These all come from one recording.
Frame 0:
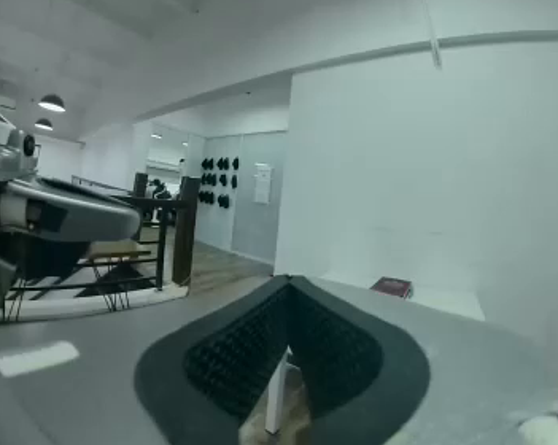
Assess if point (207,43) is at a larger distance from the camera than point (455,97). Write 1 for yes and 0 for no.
1

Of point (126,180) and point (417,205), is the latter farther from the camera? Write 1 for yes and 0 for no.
0

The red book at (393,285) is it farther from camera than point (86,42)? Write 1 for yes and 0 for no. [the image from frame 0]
0

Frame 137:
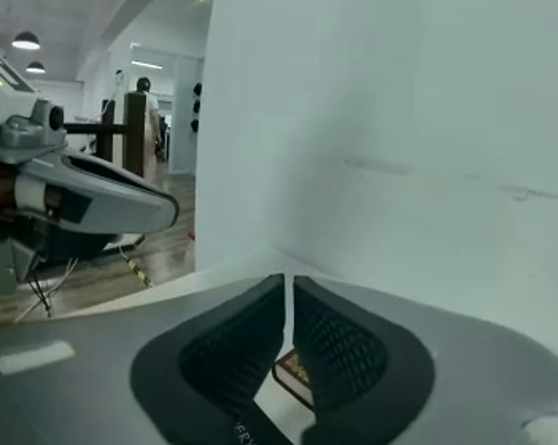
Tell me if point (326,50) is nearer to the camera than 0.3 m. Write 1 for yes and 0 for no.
0

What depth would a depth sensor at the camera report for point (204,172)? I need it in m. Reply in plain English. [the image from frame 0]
5.04 m.

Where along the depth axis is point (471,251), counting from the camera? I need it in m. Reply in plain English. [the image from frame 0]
That's 0.99 m.

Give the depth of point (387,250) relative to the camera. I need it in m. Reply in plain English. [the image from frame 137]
Around 0.48 m.

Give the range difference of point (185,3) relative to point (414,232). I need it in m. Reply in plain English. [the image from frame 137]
About 2.45 m further away.

